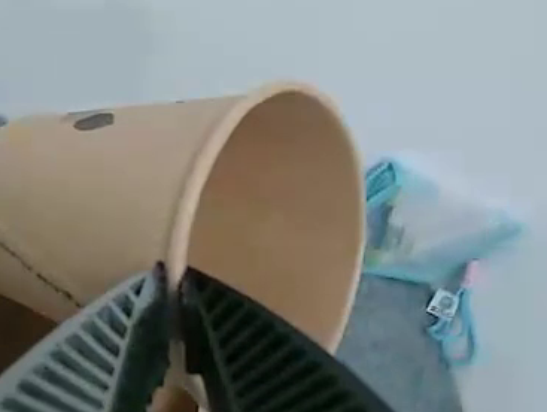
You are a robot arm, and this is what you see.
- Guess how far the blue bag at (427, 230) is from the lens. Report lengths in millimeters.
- 814 mm
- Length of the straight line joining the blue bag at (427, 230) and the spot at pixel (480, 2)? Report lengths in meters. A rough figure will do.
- 0.33 m
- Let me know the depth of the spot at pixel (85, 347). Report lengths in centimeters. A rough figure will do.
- 10 cm
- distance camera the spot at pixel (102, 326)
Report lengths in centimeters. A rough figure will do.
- 11 cm
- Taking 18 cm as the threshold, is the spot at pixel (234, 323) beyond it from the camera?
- No
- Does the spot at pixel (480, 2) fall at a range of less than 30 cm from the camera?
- No
